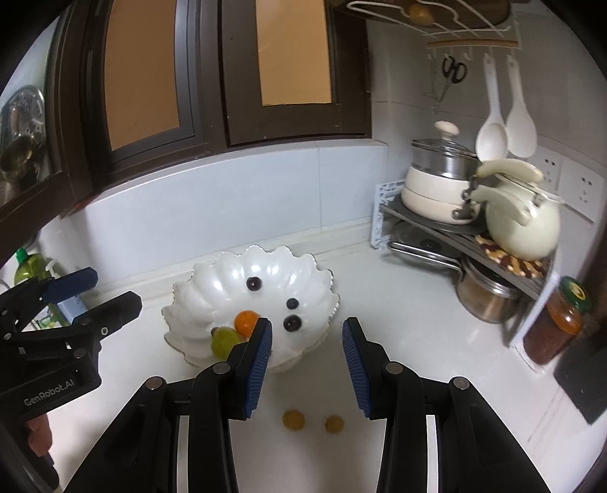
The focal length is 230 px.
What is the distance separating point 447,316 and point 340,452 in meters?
0.30

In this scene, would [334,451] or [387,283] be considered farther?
[387,283]

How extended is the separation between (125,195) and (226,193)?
210mm

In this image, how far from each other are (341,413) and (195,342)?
0.788 feet

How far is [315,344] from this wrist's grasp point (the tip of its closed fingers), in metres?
0.16

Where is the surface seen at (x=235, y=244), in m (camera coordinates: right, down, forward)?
(-0.152, -0.036, 0.482)

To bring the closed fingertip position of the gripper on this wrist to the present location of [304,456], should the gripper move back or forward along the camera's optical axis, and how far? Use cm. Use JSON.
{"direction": "forward", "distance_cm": 7.4}

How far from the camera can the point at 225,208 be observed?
435 mm

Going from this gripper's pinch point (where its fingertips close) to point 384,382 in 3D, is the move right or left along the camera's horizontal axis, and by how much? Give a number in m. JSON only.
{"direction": "right", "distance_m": 0.026}

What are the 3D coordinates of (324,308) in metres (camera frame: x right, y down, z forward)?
(0.026, 0.072, 0.347)

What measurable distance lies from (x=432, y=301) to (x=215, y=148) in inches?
21.09

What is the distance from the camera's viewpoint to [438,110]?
0.37 m

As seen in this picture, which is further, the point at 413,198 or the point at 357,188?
the point at 357,188

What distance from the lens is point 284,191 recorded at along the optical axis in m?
0.46

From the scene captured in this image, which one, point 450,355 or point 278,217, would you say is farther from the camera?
point 278,217

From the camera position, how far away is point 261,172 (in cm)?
42.4

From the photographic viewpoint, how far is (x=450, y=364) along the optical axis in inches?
11.17

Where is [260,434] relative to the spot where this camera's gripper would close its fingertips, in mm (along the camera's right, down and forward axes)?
(-59, 179, 98)

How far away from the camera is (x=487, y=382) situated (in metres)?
0.24

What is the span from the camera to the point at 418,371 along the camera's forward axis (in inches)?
11.22

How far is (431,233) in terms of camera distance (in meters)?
0.38

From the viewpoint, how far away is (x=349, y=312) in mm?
399

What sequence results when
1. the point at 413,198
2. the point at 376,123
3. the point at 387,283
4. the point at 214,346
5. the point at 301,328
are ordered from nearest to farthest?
the point at 214,346, the point at 301,328, the point at 413,198, the point at 387,283, the point at 376,123

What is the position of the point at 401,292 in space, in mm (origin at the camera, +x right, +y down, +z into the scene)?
(187, 62, 432)

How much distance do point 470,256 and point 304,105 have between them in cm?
46.2

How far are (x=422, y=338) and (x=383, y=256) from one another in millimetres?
245

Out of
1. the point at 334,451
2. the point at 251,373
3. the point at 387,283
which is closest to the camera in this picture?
the point at 251,373
